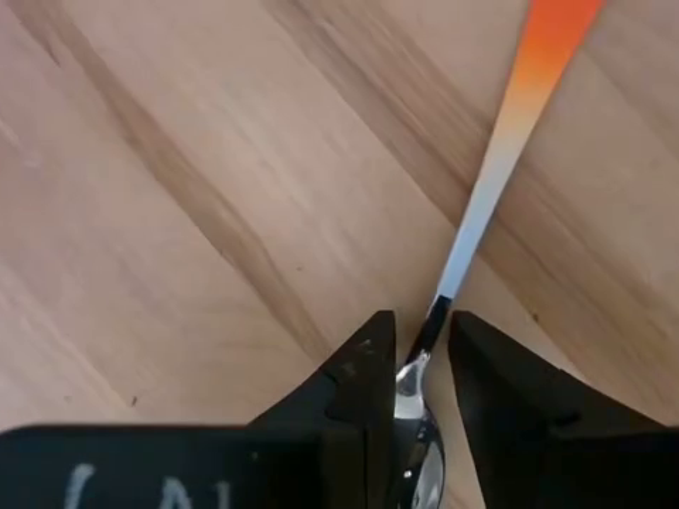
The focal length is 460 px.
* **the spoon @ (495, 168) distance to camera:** 10 cm
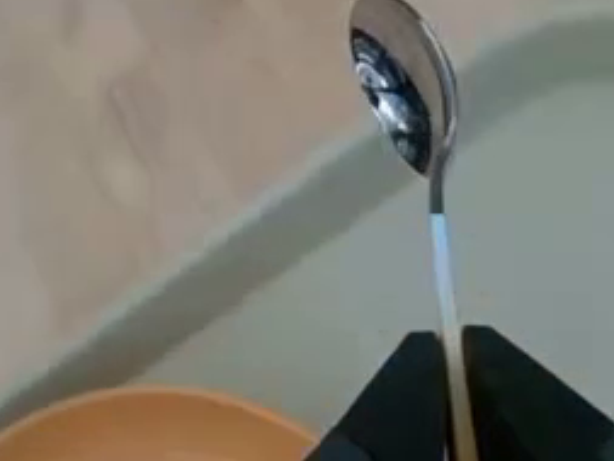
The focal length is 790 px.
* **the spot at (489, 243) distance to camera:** 25 cm
